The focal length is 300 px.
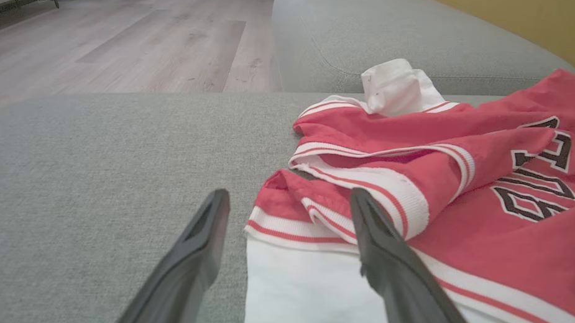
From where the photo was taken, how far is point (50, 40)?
1650 mm

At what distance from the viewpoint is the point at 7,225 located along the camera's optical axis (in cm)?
17.3

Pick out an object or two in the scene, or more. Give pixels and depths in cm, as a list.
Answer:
- black lettering (536, 178): 20.3 cm

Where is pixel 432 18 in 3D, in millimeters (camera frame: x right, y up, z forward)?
(355, 351, 747)

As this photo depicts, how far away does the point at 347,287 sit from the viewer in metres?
0.138

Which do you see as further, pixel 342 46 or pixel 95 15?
pixel 95 15

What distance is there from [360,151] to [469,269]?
0.311 feet

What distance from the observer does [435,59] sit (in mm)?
542

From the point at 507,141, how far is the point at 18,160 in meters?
0.351

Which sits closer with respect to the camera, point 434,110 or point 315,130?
point 315,130

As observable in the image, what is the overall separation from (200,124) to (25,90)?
4.280 ft

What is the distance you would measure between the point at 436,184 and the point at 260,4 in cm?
290.0

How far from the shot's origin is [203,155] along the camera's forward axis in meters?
0.228

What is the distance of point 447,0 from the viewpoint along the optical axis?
1.183 m

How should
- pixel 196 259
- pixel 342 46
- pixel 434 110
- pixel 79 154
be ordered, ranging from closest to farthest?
pixel 196 259, pixel 79 154, pixel 434 110, pixel 342 46

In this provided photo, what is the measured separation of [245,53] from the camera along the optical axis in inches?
62.84

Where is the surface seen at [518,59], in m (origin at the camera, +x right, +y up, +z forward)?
(0.437, 0.192, 0.566)

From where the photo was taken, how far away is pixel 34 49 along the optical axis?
5.003ft
